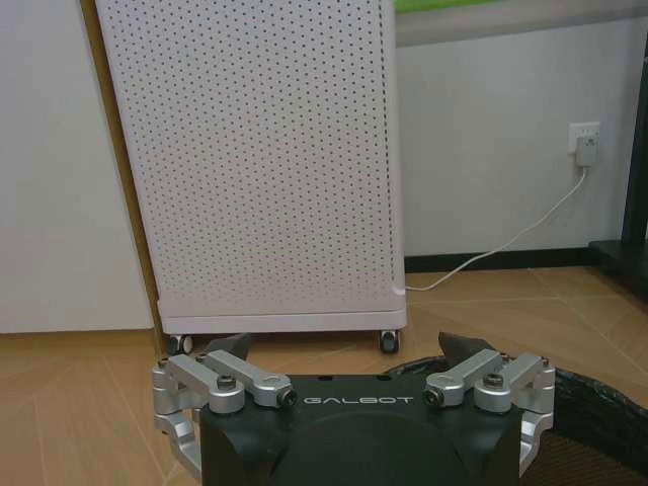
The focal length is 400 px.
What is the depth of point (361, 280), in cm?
82.1
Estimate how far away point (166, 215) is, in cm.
83.2
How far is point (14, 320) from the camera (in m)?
0.943
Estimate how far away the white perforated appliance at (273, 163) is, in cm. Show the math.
True span ≈ 53.5 cm
Endpoints: (132, 169), (397, 158)
Apparent span = √((397 - 132)² + (169 - 158)²) = 265 px
Distance = focal length · true span / apparent span = 400 · 53.5 / 265 = 80.8 cm
